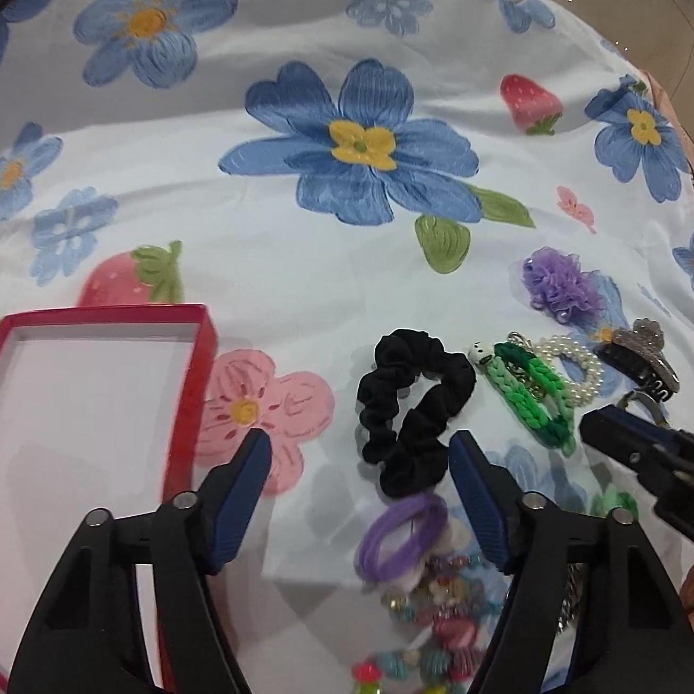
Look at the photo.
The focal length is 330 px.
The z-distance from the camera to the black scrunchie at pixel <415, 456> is 5.7 in.
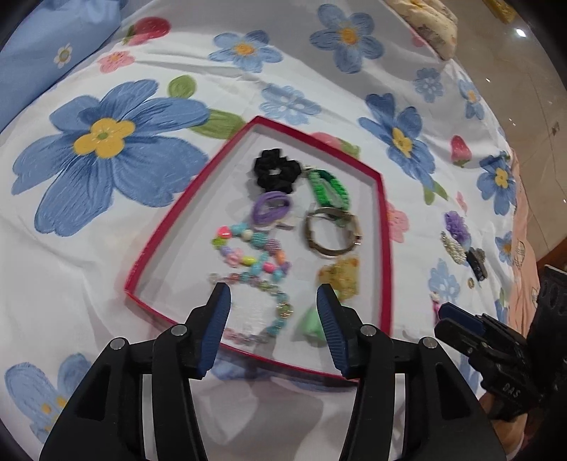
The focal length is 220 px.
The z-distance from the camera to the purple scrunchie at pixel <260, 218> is 8.0 in.
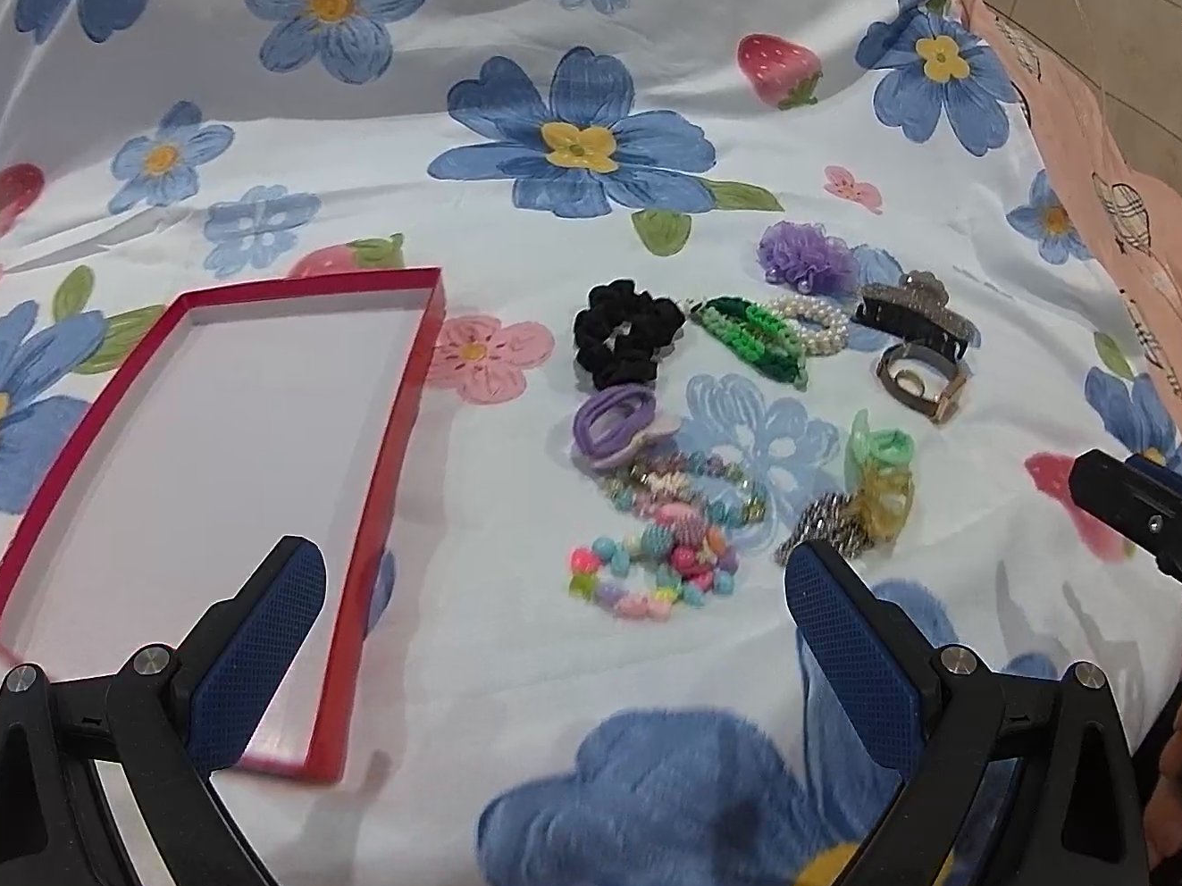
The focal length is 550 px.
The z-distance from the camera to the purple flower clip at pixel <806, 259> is 14.6 in.
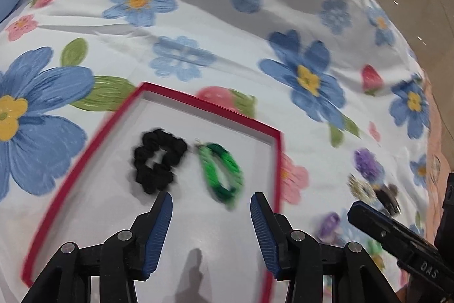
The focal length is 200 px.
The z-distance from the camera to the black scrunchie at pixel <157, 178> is 7.6 in.
